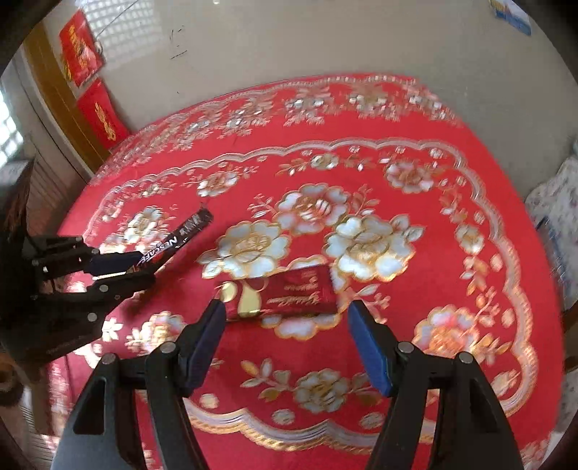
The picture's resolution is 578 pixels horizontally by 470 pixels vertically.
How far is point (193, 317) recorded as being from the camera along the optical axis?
15.1 cm

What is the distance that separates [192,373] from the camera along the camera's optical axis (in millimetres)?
65

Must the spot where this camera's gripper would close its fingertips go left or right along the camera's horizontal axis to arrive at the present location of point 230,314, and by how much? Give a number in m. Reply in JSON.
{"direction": "left", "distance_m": 0.037}

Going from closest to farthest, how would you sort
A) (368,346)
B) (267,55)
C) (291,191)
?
(368,346)
(291,191)
(267,55)

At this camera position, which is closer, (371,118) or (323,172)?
(323,172)

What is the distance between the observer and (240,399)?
11.3 cm

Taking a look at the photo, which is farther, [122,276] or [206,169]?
[206,169]

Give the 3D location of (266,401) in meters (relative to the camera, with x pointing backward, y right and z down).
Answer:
(-0.110, -0.012, 0.095)

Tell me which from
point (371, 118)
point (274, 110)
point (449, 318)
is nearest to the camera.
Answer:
point (449, 318)

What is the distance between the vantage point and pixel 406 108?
246mm

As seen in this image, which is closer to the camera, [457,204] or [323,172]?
[457,204]

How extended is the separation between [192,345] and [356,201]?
0.513 feet

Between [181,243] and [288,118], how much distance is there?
9.08 inches

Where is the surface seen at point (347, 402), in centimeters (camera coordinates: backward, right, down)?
(-10.0, 3.5, 9.0)

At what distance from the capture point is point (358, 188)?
7.17 inches

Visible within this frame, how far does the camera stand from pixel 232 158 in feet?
0.831

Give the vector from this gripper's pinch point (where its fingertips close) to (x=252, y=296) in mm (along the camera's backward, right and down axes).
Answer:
(-10, -23, -3)

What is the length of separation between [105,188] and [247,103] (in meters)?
0.342

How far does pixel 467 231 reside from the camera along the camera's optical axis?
0.134m

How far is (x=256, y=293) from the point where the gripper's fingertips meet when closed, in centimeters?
2.4

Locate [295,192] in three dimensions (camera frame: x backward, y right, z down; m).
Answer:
(-0.195, 0.008, -0.046)

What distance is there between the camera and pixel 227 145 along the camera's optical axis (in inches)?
10.83

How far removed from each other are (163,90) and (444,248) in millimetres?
676

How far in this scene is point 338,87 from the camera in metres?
0.325

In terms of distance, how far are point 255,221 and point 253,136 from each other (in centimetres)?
15.2

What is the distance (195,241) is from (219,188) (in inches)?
2.64

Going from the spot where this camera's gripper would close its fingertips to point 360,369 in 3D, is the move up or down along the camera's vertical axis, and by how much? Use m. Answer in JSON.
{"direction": "down", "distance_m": 0.036}
